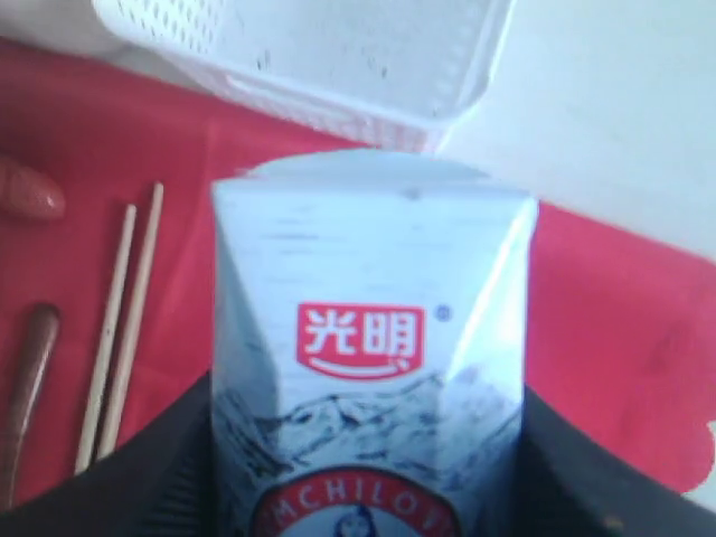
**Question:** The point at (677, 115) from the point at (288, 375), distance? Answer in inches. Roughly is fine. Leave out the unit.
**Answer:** 10

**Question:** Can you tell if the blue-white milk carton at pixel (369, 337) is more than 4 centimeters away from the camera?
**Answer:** Yep.

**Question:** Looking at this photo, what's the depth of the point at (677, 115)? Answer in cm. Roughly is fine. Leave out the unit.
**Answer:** 27

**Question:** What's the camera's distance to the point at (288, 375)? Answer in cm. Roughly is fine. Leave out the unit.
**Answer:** 8

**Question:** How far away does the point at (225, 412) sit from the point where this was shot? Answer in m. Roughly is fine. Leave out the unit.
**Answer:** 0.08

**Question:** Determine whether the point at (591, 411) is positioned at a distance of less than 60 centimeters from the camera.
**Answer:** Yep.

